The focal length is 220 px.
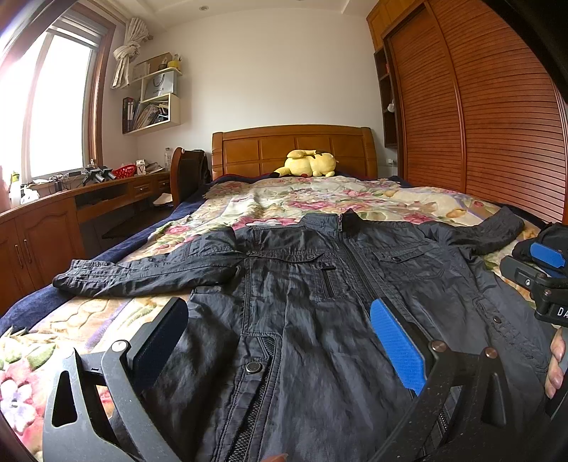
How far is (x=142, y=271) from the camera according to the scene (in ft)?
1.147

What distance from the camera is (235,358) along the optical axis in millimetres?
190

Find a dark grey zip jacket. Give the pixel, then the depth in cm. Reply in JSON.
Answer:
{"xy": [319, 302], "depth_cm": 27.6}

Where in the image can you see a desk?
(88, 199)

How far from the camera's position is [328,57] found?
1463mm

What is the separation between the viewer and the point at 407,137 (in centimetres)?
131.0

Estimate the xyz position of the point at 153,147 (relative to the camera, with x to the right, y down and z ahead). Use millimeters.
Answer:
(-1178, -860, 1716)

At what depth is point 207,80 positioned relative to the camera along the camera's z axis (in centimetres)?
153.6

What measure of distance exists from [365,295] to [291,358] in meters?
0.157

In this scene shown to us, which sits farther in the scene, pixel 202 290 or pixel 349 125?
pixel 349 125

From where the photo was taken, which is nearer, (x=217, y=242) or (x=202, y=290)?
(x=202, y=290)

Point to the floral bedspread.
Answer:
(301, 199)

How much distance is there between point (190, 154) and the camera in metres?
1.188

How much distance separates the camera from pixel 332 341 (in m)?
0.199

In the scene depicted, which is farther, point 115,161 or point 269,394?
point 115,161

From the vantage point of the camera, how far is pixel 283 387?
0.482 feet

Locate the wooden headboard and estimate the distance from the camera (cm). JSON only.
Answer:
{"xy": [278, 145], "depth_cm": 169.1}

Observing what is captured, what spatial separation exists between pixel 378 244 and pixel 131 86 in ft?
7.630

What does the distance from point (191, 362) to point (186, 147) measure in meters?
1.978

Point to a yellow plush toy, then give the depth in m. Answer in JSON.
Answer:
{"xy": [309, 164], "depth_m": 1.506}

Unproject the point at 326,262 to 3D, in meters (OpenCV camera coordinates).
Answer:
(0.087, 0.043, 0.390)

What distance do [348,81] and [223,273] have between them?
203.5 centimetres
